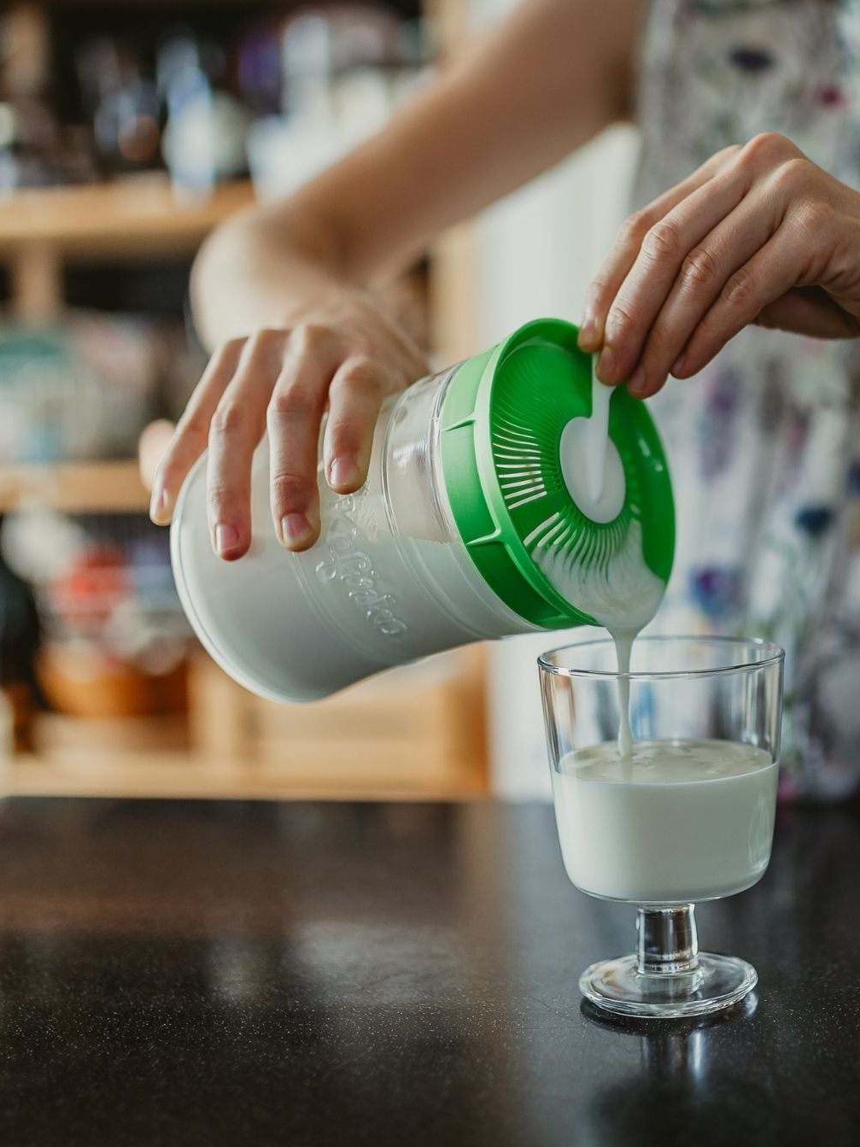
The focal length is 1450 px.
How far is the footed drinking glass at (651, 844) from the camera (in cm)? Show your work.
Opposite edges: (661, 635), (661, 1019)
Real span: about 18.5 cm
Span in pixels = 1019 - 635 = 384 px
Depth = focal length * real span / span in pixels = 1450 * 18.5 / 384 = 69.9 cm
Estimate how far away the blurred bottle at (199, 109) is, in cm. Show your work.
Opposite edges: (190, 36), (201, 191)
Real span: about 23.7 cm
Span in pixels = sqrt((201 - 190)^2 + (191 - 36)^2) = 155 px
Depth = focal length * real span / span in pixels = 1450 * 23.7 / 155 = 221.7 cm
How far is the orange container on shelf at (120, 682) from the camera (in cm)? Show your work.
Opposite edges: (39, 678), (186, 687)
Real span: about 23.3 cm
Span in pixels = sqrt((186 - 39)^2 + (687 - 678)^2) = 147 px
Depth = focal length * real span / span in pixels = 1450 * 23.3 / 147 = 229.8 cm
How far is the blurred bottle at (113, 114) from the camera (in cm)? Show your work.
Opposite edges: (105, 37), (138, 171)
Real span: about 21.7 cm
Span in pixels = sqrt((138 - 105)^2 + (171 - 37)^2) = 138 px
Depth = focal length * real span / span in pixels = 1450 * 21.7 / 138 = 228.0 cm
